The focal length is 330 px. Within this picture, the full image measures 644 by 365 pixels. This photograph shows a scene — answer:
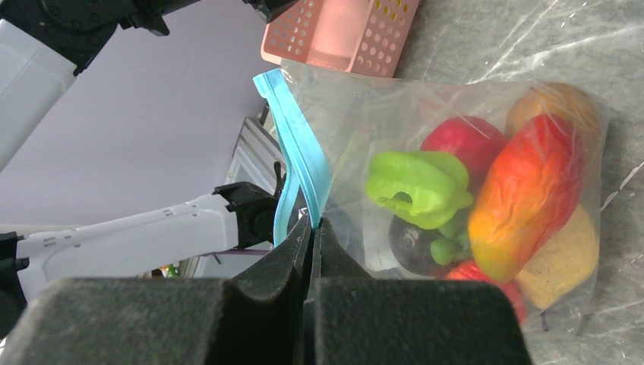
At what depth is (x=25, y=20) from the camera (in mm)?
224

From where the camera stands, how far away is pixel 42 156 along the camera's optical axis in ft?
1.733

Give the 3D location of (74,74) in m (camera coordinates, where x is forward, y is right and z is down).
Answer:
(0.250, -0.195, -0.081)

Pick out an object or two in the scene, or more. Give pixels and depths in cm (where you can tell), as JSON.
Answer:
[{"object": "food", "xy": [525, 198], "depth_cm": 20.6}, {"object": "bag", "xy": [357, 99]}, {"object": "zipper", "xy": [300, 152]}]

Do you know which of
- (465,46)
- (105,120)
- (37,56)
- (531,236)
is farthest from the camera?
(105,120)

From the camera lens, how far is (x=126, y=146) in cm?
59.1

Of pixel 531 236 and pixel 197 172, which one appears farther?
pixel 197 172

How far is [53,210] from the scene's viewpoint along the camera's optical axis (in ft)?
1.918

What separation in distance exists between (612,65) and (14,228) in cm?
84.1

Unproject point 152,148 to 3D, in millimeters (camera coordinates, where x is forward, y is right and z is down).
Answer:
(619, -332, -61)

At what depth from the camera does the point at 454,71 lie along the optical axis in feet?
1.177

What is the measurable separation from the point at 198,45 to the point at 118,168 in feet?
0.887

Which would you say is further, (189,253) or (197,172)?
(197,172)

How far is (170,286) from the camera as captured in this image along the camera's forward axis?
0.033m

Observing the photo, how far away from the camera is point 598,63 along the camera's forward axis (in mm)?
267

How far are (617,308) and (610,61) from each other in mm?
194

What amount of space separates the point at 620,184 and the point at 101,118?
678mm

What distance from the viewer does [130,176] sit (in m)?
0.625
